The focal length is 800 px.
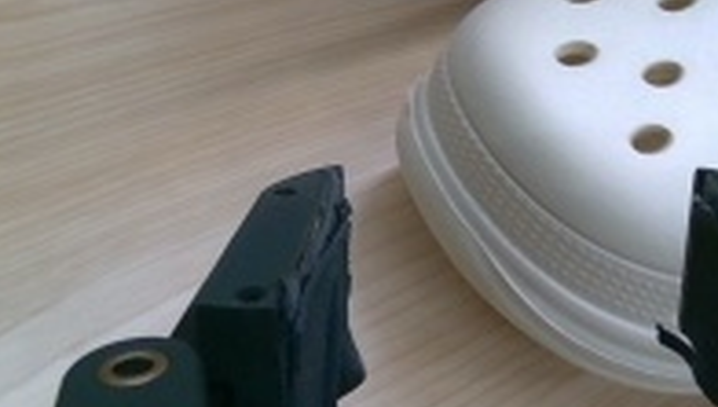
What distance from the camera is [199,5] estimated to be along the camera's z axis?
0.263 m

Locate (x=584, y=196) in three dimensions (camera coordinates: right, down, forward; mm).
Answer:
(49, -2, 170)

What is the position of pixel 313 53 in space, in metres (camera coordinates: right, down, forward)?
(-0.014, -0.049, 0.263)

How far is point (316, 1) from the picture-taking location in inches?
10.74

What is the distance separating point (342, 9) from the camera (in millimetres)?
274

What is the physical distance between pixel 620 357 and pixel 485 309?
55 millimetres

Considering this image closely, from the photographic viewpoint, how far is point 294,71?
258mm

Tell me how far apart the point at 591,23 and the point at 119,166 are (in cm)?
13.5

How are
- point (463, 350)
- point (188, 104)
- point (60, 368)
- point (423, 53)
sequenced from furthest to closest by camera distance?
1. point (423, 53)
2. point (188, 104)
3. point (463, 350)
4. point (60, 368)

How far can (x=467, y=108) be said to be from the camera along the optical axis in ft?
0.618

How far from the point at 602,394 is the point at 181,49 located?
0.165m

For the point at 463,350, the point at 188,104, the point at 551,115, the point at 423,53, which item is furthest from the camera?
the point at 423,53

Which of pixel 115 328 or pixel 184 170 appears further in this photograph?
pixel 184 170

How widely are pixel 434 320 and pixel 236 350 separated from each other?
15.5 centimetres

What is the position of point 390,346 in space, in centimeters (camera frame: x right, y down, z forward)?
(0.9, 4.0, 22.1)

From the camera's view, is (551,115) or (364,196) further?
(364,196)

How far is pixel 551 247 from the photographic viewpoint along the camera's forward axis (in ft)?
0.586

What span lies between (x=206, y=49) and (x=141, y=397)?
200mm

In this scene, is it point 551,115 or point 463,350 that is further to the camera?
point 463,350

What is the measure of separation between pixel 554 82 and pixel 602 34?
1.9cm

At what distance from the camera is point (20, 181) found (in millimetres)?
225

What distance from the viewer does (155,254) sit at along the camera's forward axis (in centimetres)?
22.2

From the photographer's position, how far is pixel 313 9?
0.271 metres
